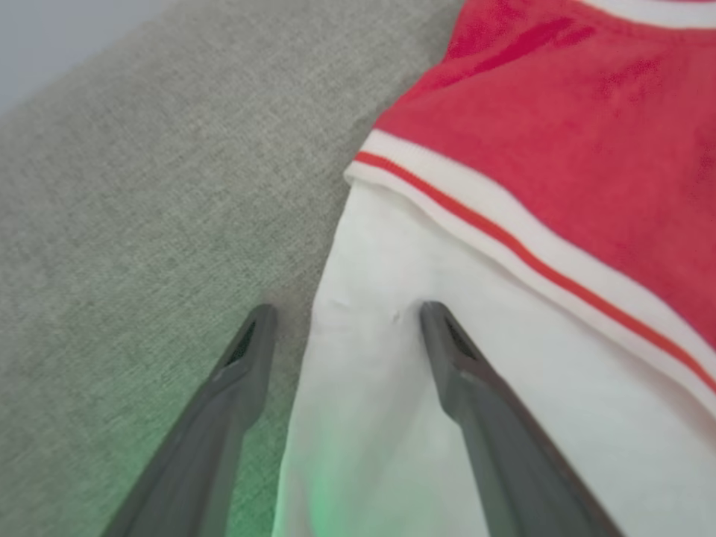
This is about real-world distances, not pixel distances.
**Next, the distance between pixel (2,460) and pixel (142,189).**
About 0.095 m

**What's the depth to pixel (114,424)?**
About 0.111 m

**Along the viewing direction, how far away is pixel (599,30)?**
About 0.130 m

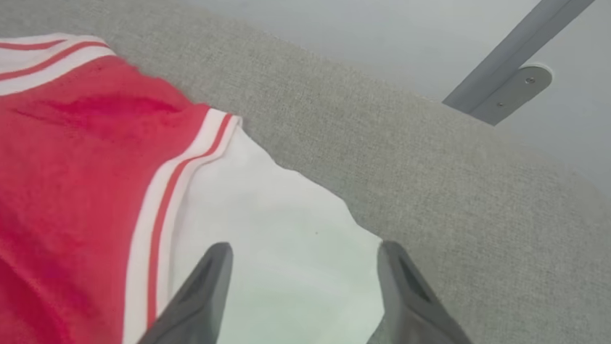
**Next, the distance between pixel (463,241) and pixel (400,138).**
About 0.079 m

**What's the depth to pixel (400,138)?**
About 0.249 m

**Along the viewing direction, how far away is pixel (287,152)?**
About 0.220 m

